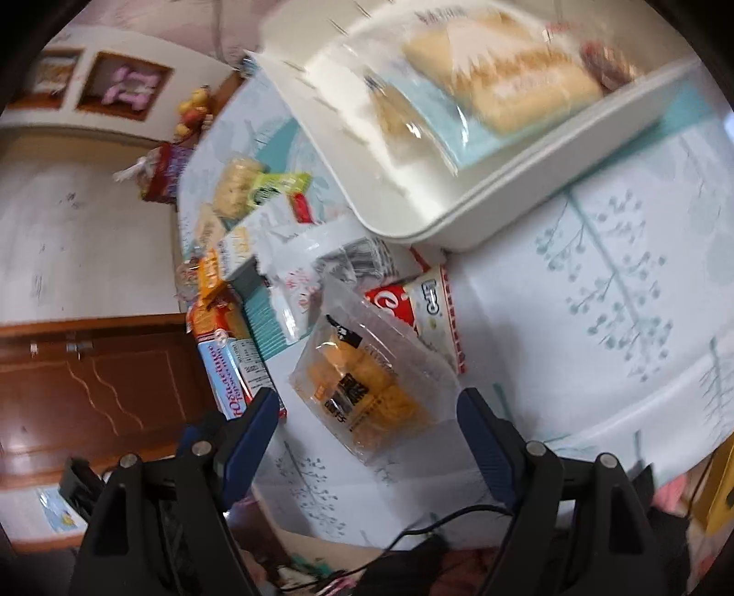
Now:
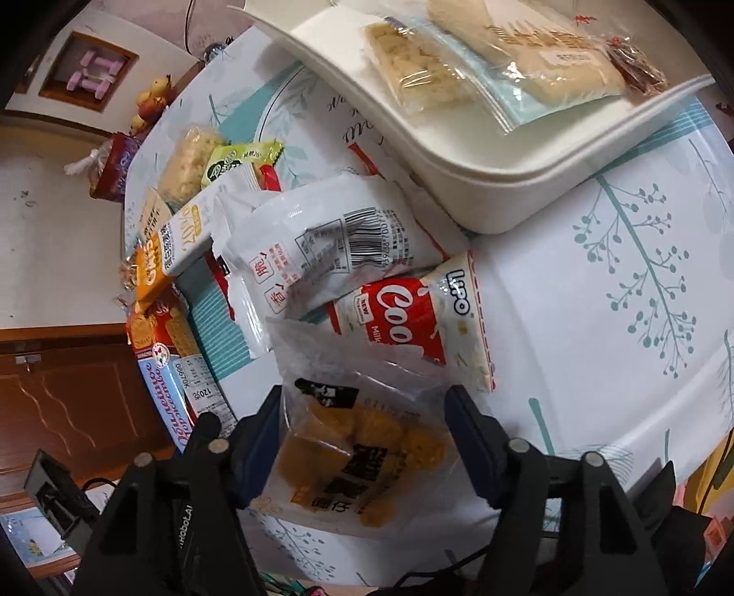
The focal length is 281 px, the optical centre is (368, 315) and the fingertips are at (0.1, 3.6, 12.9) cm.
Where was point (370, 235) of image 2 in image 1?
[364, 258]
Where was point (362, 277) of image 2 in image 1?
[364, 286]
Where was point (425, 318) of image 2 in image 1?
[407, 316]
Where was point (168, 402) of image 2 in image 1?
[226, 374]
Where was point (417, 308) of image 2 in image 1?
[401, 308]
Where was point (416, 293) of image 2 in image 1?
[400, 297]
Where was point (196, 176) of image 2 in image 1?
[242, 198]
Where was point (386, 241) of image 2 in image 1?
[376, 261]
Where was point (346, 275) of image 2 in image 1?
[352, 285]
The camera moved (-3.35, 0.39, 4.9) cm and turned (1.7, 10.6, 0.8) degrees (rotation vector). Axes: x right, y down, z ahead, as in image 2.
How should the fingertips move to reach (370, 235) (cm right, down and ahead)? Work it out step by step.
In image 1: (364, 258)
Lens distortion: small
With the camera's turn undone = (364, 258) rotated by (-1.7, -10.6, -0.8) degrees = (311, 266)
Disparity in x = 311 − 370 = -59 px
Pixels from centre = 311 − 368 = -57 px
Depth = (focal length × move right − pixels from centre × move ahead) / disparity = (281 × (-3.35) − (-57) × 4.9) / (-59) = (-941.35 − (-279.3)) / (-59) = -662.05 / (-59) = 11.2 cm
Right of the camera = (x − centre x) × depth / focal length = (370 − 368) × 11.2 / 281 = 0.1 cm
Down from the camera = (y − centre y) × depth / focal length = (235 − 315) × 11.2 / 281 = -3.2 cm
Offset = (right, down, depth) − fingertips = (0.1, -3.2, 11.2) − (0.1, 3.6, 12.9) = (0.0, -6.8, -1.7) cm
If I closed now, would that point be between the fingertips? no
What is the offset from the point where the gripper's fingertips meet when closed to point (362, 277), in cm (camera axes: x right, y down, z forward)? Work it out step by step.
In image 1: (364, 286)
Lens distortion: small
With the camera's turn undone = (364, 286) rotated by (-1.7, -10.6, -0.8) degrees = (311, 294)
Disparity in x = 311 − 362 = -51 px
Pixels from centre = 311 − 368 = -57 px
Depth = (focal length × move right − pixels from centre × move ahead) / disparity = (281 × (-3.35) − (-57) × 4.9) / (-51) = (-941.35 − (-279.3)) / (-51) = -662.05 / (-51) = 13.0 cm
Right of the camera = (x − centre x) × depth / focal length = (362 − 368) × 13.0 / 281 = -0.3 cm
Down from the camera = (y − centre y) × depth / focal length = (277 − 315) × 13.0 / 281 = -1.8 cm
Offset = (right, down, depth) − fingertips = (-0.3, -1.8, 13.0) − (0.1, 3.6, 12.9) = (-0.4, -5.4, 0.1) cm
If I closed now, would that point be between the fingertips? no
